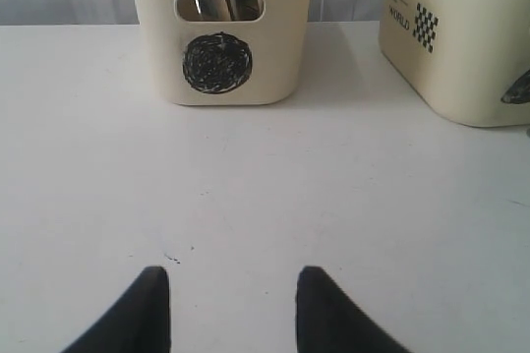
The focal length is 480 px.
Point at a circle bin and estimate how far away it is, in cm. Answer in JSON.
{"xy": [233, 61], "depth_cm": 45.8}
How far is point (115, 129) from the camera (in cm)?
47.3
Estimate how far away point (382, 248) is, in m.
0.337
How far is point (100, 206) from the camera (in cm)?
37.8
